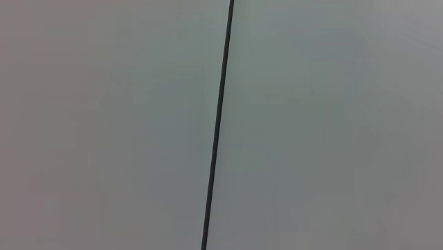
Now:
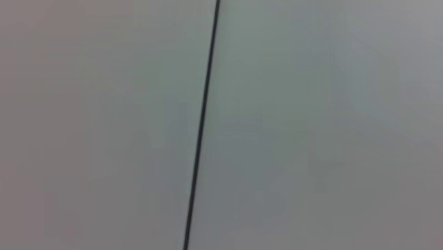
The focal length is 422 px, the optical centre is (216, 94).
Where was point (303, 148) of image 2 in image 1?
[323, 121]
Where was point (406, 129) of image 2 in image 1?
[434, 99]
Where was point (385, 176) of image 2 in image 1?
[412, 149]
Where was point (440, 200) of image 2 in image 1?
out of view
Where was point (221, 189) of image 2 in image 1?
[238, 164]
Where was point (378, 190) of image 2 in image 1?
[404, 163]
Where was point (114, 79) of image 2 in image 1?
[123, 50]
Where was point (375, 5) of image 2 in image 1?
out of view
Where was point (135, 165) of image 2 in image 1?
[147, 139]
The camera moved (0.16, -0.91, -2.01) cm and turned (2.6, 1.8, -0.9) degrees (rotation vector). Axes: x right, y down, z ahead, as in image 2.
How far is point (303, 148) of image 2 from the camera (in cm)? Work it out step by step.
In image 1: (323, 121)
Lens distortion: small
Without the rotation = (323, 121) rotated by (-2.6, -1.8, 0.9) degrees = (309, 142)
Parallax in x = 309 - 303 = 6 px, too small to triangulate
Estimated depth ≈ 40.7 cm
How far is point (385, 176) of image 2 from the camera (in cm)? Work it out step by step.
In image 1: (412, 149)
Lens distortion: small
Without the rotation = (412, 149) rotated by (-2.6, -1.8, 0.9) degrees = (396, 171)
Parallax in x = 396 - 385 = 11 px
Pixels from centre = 396 - 216 = 180 px
Depth = (focal length · move right - pixels from centre · move ahead) / parallax = (422 · 0.16 - 180 · (-2.01)) / 11 = (67.52 - (-361.8)) / 11 = 429.32 / 11 = 39.0 cm
